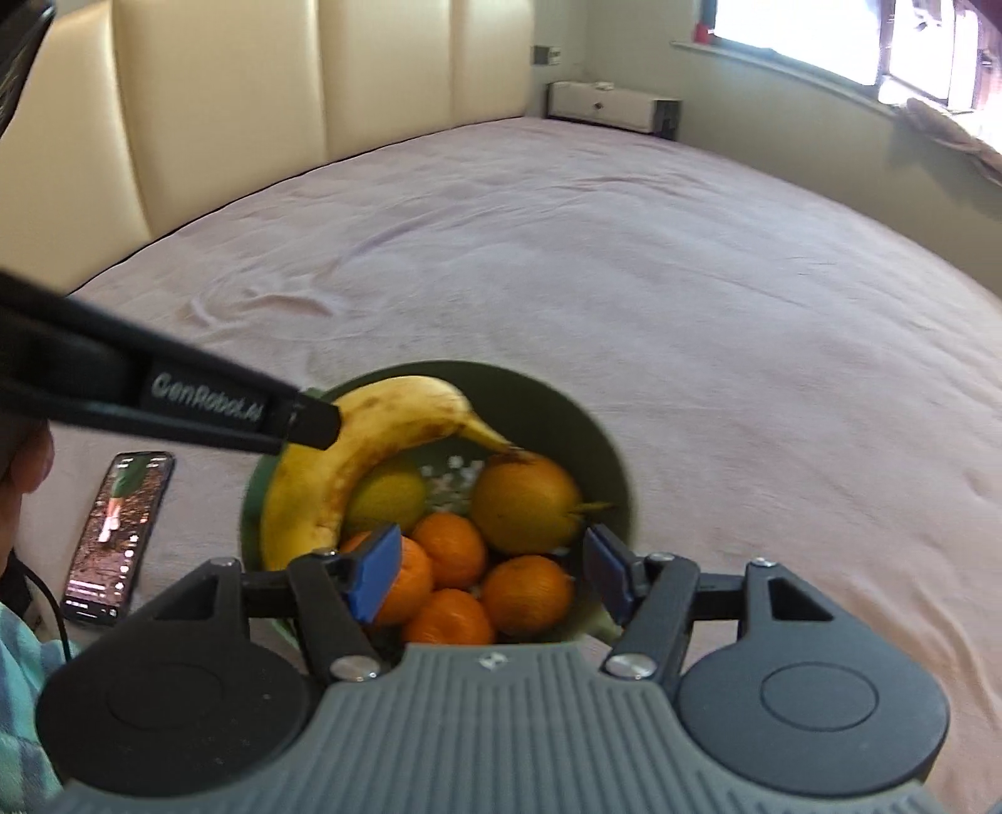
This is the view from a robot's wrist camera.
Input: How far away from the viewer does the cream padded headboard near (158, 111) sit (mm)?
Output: 550 millimetres
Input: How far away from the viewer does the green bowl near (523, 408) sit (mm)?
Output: 280 millimetres
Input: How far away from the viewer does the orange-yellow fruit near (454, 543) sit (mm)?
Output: 243 millimetres
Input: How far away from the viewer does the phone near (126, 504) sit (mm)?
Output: 279 millimetres
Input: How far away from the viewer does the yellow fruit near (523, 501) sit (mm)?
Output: 243 millimetres
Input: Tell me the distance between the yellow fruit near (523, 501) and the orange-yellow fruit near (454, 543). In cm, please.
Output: 4.3 centimetres
